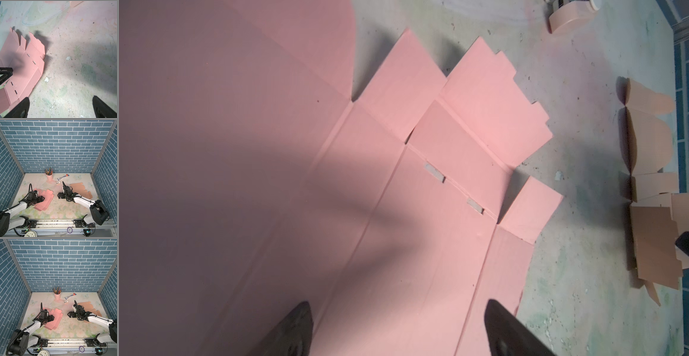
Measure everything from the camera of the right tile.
Measured only along the gripper's pointing direction, how far away from the fingertips is the box at (397, 216)? [mm] A rough figure will do. Return JSON. -> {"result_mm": 46}
What is the up/down distance the TCP must travel in the tool frame to align with the box at (397, 216)? [mm] A rough figure will do. Return JSON. Count down as positive. -> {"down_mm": -20}
